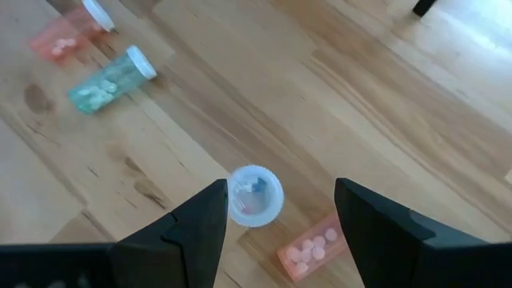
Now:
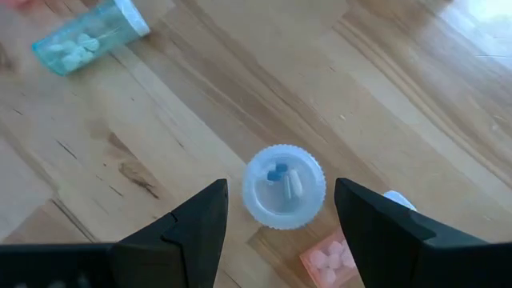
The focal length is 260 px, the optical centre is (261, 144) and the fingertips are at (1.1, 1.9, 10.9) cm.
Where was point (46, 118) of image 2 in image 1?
[77, 147]
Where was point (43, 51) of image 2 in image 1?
[75, 95]
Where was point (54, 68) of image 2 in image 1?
[83, 108]
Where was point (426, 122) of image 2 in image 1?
[383, 139]
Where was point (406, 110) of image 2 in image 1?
[366, 129]
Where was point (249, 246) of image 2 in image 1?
[238, 244]
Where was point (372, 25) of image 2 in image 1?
[336, 59]
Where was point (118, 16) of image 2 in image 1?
[130, 65]
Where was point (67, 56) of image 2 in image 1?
[93, 98]
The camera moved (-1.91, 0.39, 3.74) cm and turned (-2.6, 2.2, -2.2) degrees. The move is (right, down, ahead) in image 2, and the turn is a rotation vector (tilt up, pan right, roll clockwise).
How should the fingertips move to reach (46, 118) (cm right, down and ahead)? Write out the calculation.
Match in image 1: (77, 147)
Lens distortion: small
With the camera's turn undone = (77, 147) rotated by (2.6, -2.2, 2.2) degrees = (62, 128)
Disparity in x = 62 − 46 = 16 px
Pixels from centre = 62 − 261 = -199 px
Depth = (focal length × move right − pixels from centre × move ahead) / disparity = (260 × (-1.91) − (-199) × 3.74) / 16 = (-496.6 − (-744.26)) / 16 = 247.66 / 16 = 15.5 cm
Right of the camera ≈ -13.0 cm
Down from the camera ≈ -1.5 cm
From the fingertips = (right, down, depth) − fingertips = (-13.0, -1.5, 15.5) − (1.1, 1.9, 10.9) = (-14.1, -3.4, 4.6) cm
Between the fingers? no
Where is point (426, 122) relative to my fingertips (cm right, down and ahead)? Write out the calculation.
Match in image 1: (383, 139)
Lens distortion: small
With the camera's turn undone = (383, 139) rotated by (2.6, -2.2, 2.2) degrees = (372, 132)
Disparity in x = 372 − 426 = -54 px
Pixels from centre = 372 − 261 = 111 px
Depth = (focal length × move right − pixels from centre × move ahead) / disparity = (260 × (-1.91) − 111 × 3.74) / (-54) = (-496.6 − 415.14) / (-54) = -911.74 / (-54) = 16.9 cm
Right of the camera ≈ 10.9 cm
Down from the camera ≈ -1.4 cm
From the fingertips = (right, down, depth) − fingertips = (10.9, -1.4, 16.9) − (1.1, 1.9, 10.9) = (9.8, -3.3, 6.0) cm
Between the fingers? no
